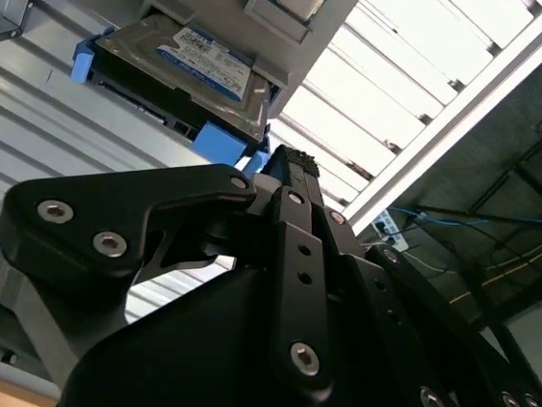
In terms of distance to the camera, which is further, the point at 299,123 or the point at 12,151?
the point at 12,151

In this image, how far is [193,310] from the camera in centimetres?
7.1

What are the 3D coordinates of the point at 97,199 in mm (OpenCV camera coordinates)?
(-37, -1, 80)

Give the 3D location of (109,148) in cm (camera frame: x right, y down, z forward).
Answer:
(-16.9, -5.8, 39.6)

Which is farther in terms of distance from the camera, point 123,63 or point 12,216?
point 123,63

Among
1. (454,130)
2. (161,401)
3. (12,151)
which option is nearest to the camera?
(161,401)

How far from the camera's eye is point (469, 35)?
0.324 metres

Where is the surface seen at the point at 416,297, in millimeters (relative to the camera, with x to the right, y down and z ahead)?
(38, 24, 100)

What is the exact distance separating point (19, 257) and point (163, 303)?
1.594 feet

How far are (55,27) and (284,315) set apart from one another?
36.9cm

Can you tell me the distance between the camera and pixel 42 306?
0.220 ft

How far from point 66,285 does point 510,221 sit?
1319 mm

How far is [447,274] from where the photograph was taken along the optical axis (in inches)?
60.97

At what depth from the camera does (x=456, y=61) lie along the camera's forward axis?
336 mm

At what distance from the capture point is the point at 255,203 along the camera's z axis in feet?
0.388

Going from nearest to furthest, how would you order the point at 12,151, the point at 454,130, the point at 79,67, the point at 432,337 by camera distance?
the point at 432,337
the point at 79,67
the point at 454,130
the point at 12,151

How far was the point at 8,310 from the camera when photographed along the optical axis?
0.254 ft

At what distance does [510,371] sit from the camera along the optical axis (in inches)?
3.43

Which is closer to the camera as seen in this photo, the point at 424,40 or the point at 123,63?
the point at 123,63

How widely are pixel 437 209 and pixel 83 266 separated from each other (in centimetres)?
141.1

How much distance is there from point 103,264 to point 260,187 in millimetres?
69

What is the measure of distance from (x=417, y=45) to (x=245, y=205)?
0.963 ft

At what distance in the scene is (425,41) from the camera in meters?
0.328
